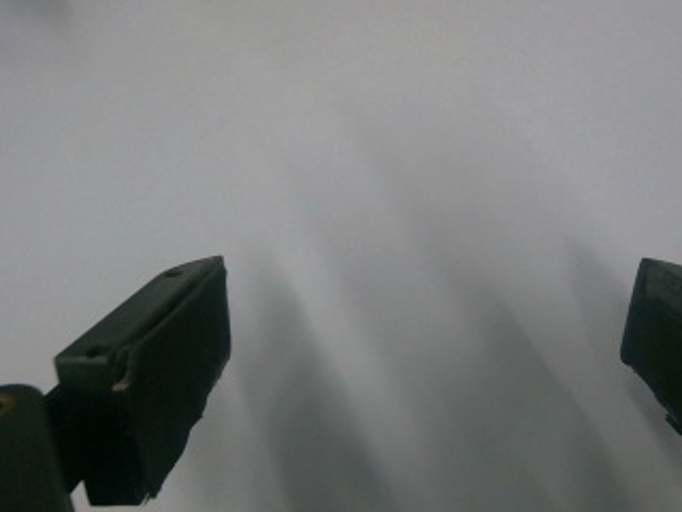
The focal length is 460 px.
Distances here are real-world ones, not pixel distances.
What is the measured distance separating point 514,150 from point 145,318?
0.120 m

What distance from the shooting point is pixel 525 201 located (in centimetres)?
13.6

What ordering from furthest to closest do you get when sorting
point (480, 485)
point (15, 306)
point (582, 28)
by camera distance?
point (582, 28), point (15, 306), point (480, 485)

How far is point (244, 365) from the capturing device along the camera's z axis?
0.405ft

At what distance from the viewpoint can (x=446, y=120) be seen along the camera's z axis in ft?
0.495

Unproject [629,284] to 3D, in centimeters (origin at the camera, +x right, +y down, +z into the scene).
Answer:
(8.0, 0.8, 12.2)

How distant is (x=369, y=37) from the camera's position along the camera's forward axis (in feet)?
0.556

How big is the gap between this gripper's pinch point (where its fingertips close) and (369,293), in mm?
20

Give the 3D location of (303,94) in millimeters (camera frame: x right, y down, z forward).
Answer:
(-12, -55, 160)

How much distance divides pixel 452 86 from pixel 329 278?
81 mm

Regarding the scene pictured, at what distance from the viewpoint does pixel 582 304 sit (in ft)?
0.398

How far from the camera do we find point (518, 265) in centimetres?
12.8

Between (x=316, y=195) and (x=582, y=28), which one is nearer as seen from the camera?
(x=316, y=195)

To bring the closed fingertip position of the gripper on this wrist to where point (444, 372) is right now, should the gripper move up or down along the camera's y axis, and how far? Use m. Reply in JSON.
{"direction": "down", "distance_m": 0.024}

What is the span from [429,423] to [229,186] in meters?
0.091

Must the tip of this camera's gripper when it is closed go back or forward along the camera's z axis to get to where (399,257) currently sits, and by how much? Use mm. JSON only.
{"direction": "forward", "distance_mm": 21}

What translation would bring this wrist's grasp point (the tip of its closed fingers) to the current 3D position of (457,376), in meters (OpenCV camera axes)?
(0.012, 0.025, 0.006)

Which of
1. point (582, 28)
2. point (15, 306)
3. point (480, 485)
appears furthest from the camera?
point (582, 28)

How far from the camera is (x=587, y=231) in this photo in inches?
5.12

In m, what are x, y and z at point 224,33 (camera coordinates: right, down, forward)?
(-0.043, -0.083, 0.176)

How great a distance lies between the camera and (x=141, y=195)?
0.149 m

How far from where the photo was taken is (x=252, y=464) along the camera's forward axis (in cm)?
11.3

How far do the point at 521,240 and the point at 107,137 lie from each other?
13.7cm

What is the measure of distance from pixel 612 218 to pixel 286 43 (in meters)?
0.127

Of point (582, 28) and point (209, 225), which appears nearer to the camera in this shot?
point (209, 225)

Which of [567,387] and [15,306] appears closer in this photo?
[567,387]
